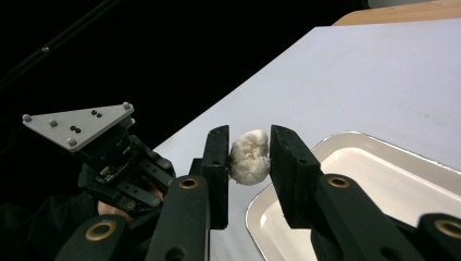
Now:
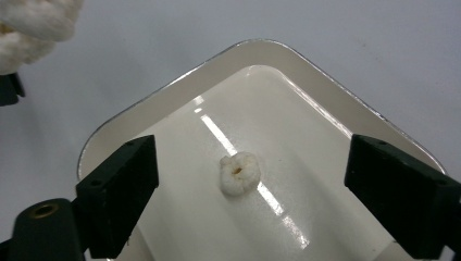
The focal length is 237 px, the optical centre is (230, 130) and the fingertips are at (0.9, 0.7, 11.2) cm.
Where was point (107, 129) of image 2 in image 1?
[258, 199]
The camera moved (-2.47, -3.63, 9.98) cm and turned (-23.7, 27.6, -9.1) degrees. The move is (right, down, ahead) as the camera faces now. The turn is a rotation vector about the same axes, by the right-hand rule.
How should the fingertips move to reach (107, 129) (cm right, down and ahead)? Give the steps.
Same point in image 1: (258, 199)
Lens distortion: small
Corrected for the turn = (258, 199) rotated by (23.7, -27.6, 9.1) degrees = (136, 93)
Shift in y = 93 - 129 = -36 px
Pixels from centre = 93 - 130 = -37 px
Depth = (focal length * move down - pixels from centre * move ahead) / shift = (237 * (-3.63) - (-37) * 9.98) / (-36) = (-860.31 - (-369.26)) / (-36) = -491.05 / (-36) = 13.6 cm
Right of the camera = (x - centre x) * depth / focal length = (107 - 230) * 13.6 / 237 = -7.1 cm
Down from the camera = (y - centre y) * depth / focal length = (129 - 130) * 13.6 / 237 = -0.1 cm
From the fingertips = (right, down, depth) - fingertips = (-7.1, -0.1, 13.6) - (0.9, 0.7, 11.2) = (-8.0, -0.8, 2.4) cm
Between the fingers? no
